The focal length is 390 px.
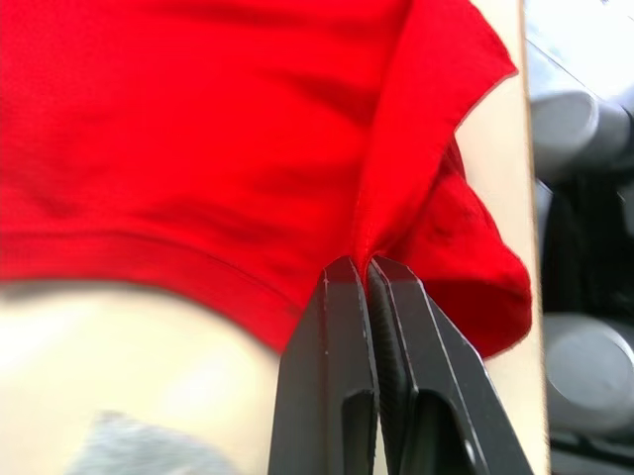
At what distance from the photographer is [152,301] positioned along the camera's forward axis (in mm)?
132

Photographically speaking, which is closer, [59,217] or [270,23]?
[59,217]

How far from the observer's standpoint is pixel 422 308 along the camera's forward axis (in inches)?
2.69

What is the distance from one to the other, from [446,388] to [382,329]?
0.051 ft

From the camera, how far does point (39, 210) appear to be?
13.0 cm

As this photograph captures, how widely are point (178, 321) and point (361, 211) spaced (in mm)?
76

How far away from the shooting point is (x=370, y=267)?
8.2cm

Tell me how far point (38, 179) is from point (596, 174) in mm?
460

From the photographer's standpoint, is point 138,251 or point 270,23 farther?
point 270,23

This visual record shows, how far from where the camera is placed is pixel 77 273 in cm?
12.6

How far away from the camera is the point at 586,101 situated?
0.383 m

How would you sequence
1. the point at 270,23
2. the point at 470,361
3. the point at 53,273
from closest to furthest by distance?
the point at 470,361 < the point at 53,273 < the point at 270,23

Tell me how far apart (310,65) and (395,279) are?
0.421ft

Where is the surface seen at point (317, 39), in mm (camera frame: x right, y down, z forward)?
(0, -90, 177)

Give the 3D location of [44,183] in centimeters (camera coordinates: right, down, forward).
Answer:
(-9.5, -1.8, 13.4)

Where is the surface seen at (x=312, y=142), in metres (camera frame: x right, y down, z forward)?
(-0.002, -0.038, 0.157)

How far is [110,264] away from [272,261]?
0.175 feet

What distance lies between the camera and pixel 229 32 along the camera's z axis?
0.176 metres

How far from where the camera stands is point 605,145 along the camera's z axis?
1.242 feet

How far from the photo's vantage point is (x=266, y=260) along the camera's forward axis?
0.447ft

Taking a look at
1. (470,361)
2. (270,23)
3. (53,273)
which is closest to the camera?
(470,361)

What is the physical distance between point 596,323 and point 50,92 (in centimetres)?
41.6

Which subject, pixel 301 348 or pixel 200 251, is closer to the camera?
pixel 301 348
